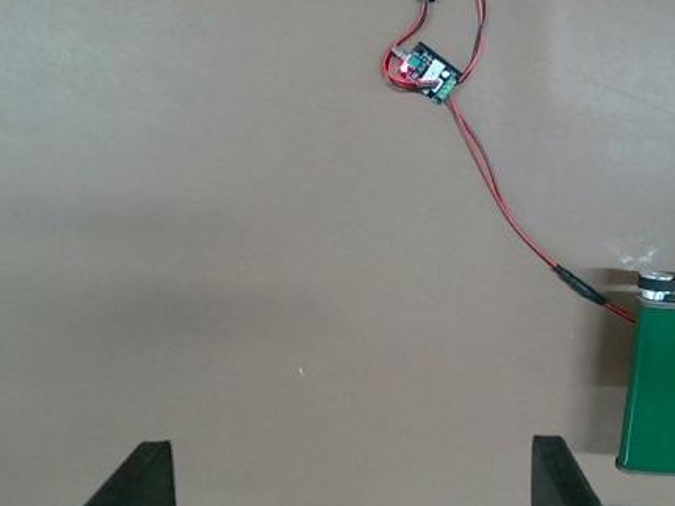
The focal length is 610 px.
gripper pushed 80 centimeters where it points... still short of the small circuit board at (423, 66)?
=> No
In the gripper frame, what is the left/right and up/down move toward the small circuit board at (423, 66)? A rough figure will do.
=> Right by 4 centimeters, up by 17 centimeters
